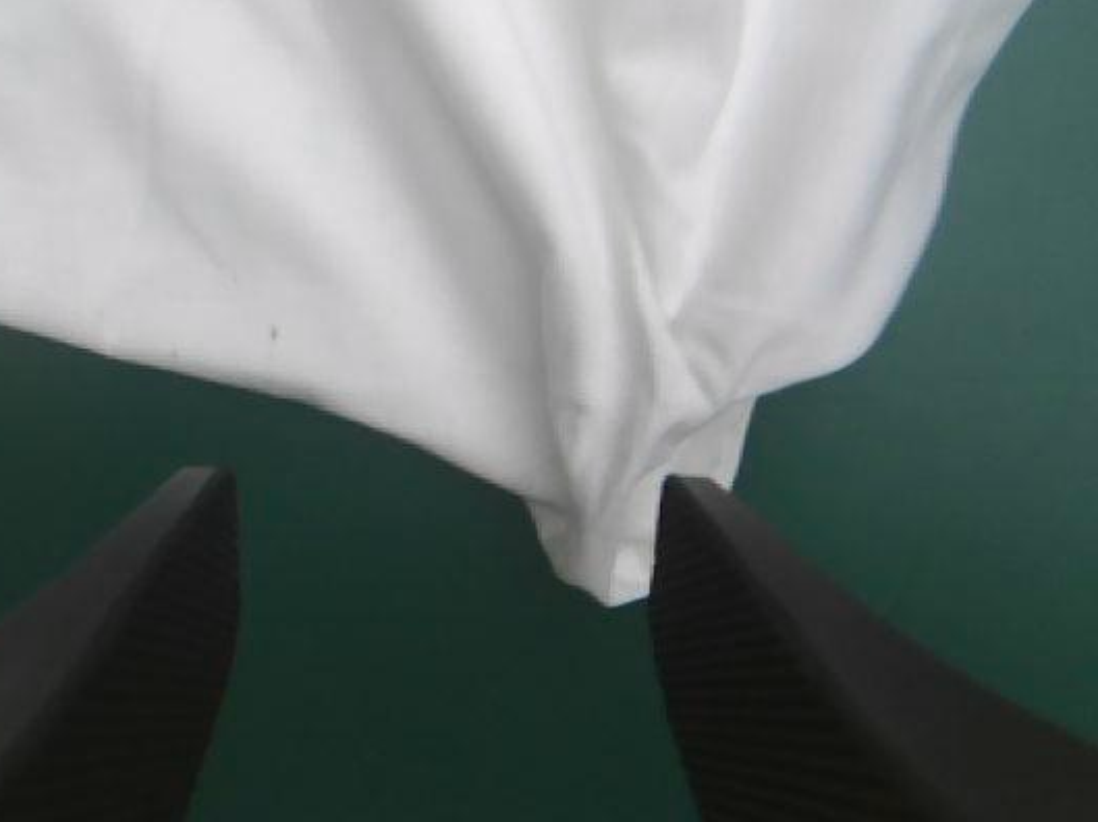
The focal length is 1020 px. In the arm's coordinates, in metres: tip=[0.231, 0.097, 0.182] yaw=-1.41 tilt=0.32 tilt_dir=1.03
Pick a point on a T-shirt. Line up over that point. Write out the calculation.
T-shirt: pixel (395, 96)
Spot straight below the gripper: (542, 380)
Gap right in the image ≈ -0.035 m
Gap up in the image ≈ 0.054 m
Image right, in the arm's axes = (cos(yaw), sin(yaw)) = (cos(-1.41), sin(-1.41)) = (0.160, -0.987)
Image up, in the arm's axes = (-sin(yaw), cos(yaw)) = (0.987, 0.160)
Move = gap right × image right + gap up × image up = -0.035 × (0.160, -0.987) + 0.054 × (0.987, 0.160) = (0.048, 0.043) m
Target = tip + move = (0.231, 0.097) + (0.048, 0.043) = (0.279, 0.140) m
Length of the move = √(0.048² + 0.043²) = 0.064 m
Already lined up (within 0.02 m)? 0.064 ≥ 0.02, so no
